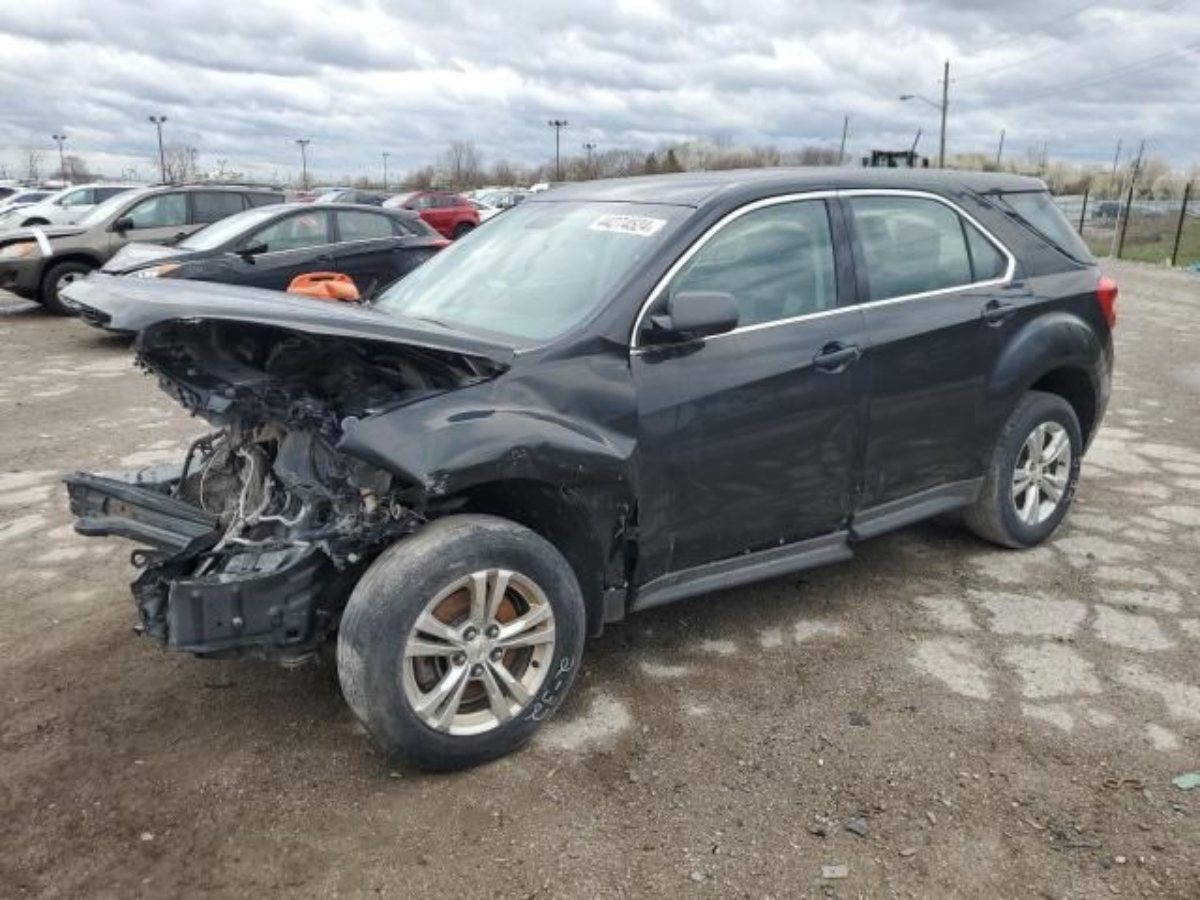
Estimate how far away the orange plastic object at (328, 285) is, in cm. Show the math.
Edges: (285, 289), (361, 296)
True size ≈ 35.3 cm
Size in the image = sqrt((361 - 285)^2 + (296 - 289)^2) = 76 px
Focal length ≈ 970 px
Distance from the camera = focal length * true size / size in the image = 970 * 35.3 / 76 = 450.5 cm
